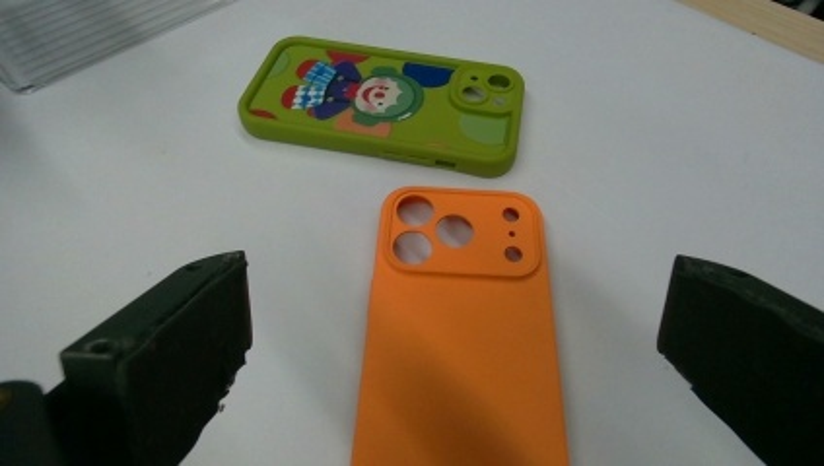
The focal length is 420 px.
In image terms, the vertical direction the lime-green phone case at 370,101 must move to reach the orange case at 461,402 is down.
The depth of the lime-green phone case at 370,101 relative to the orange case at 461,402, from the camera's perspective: farther.
